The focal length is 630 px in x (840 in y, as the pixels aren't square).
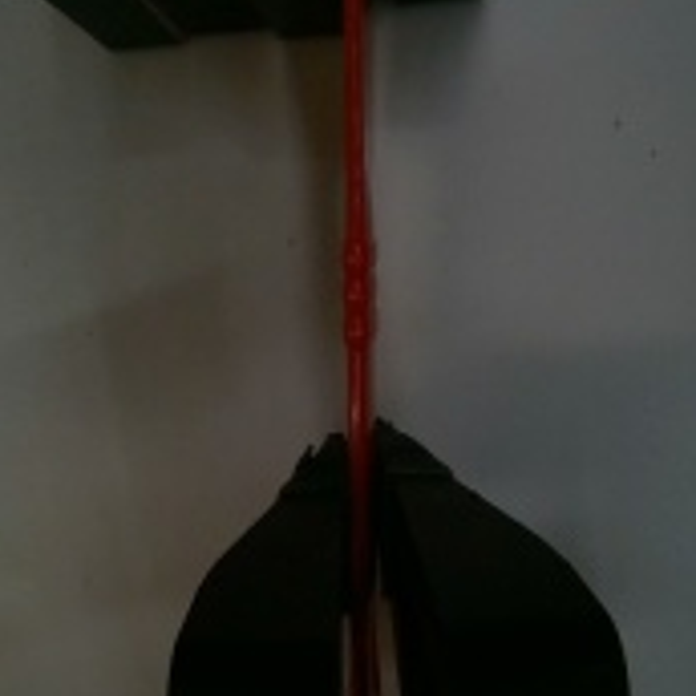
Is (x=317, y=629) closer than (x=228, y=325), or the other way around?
(x=317, y=629)

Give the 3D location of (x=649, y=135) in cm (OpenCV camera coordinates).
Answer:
(5.4, -2.9, 11.7)

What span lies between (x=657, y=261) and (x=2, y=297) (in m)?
0.133

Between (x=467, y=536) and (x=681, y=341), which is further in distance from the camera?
(x=681, y=341)

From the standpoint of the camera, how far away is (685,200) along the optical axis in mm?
117

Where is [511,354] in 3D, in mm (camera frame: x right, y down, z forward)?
(31, 1, 123)

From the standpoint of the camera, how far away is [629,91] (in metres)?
0.117

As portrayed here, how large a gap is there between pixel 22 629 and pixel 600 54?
15.1cm

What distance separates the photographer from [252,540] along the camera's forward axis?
9.7 cm

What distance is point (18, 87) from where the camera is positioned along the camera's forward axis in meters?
0.131

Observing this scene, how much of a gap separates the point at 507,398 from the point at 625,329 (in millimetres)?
23

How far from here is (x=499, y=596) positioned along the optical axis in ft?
0.261

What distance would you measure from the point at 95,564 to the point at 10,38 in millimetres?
86

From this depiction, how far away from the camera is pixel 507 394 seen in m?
0.124

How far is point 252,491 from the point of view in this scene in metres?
0.131

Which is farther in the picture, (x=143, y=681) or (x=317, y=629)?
(x=143, y=681)

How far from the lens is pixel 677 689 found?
0.124 metres
